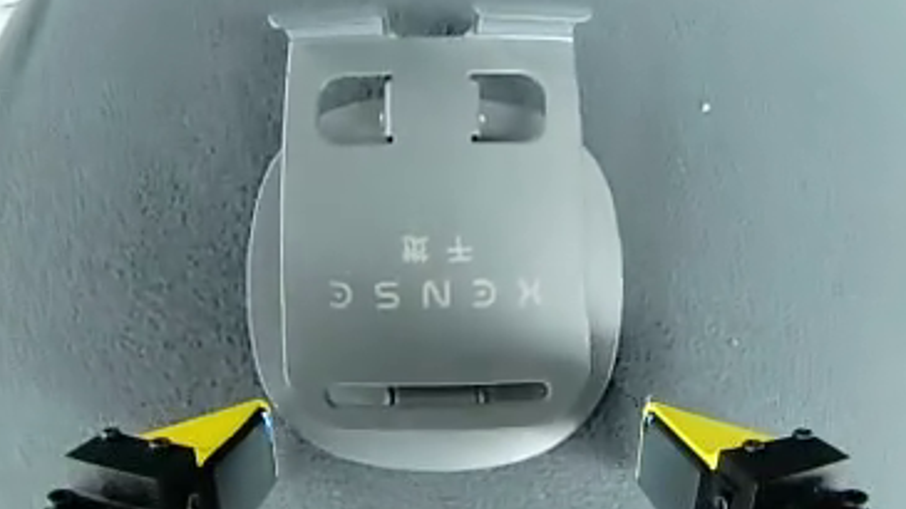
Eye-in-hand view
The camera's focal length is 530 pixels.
true width of the grey metal phone stand: 8cm
distance from camera to the grey metal phone stand: 10cm
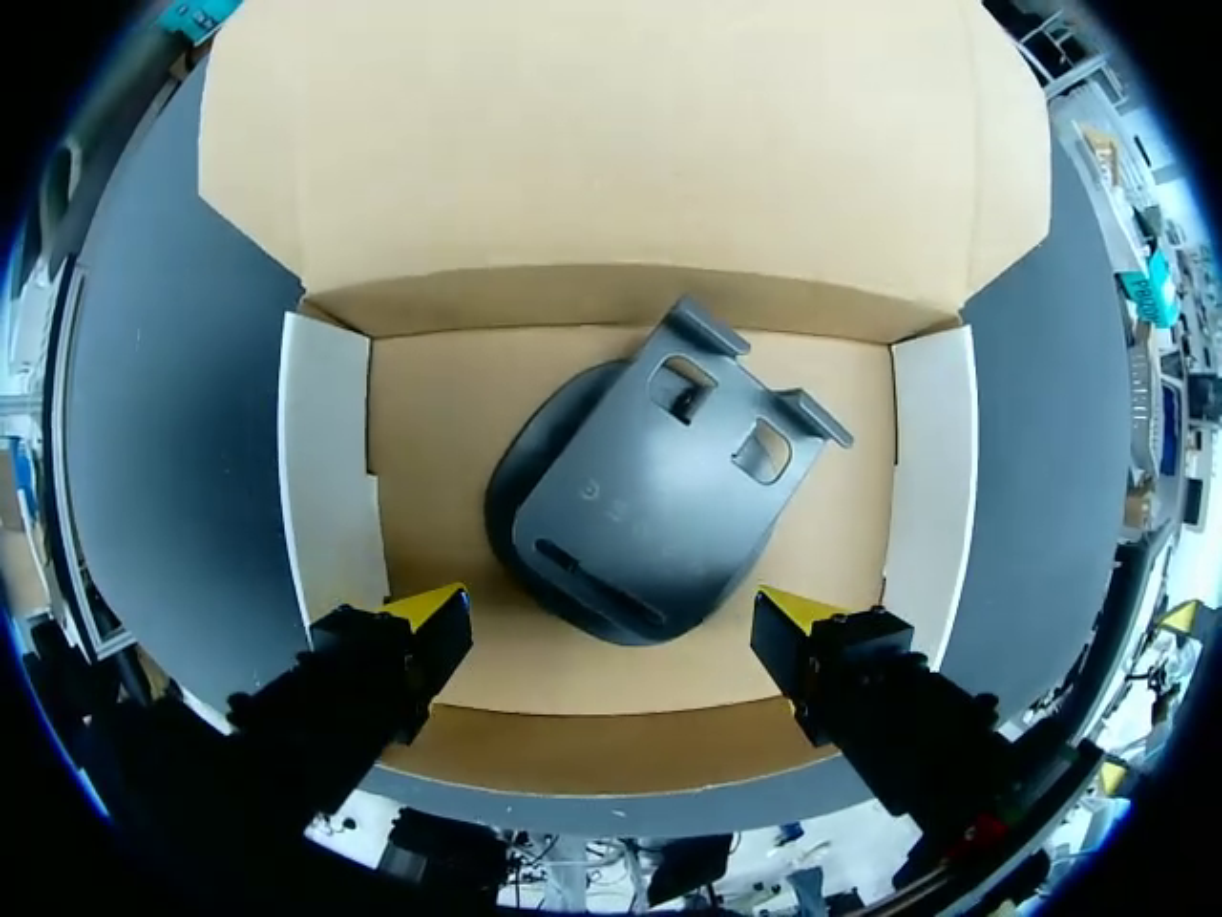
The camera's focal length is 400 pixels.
true width of the phone stand: 7cm
distance from camera to the phone stand: 10cm
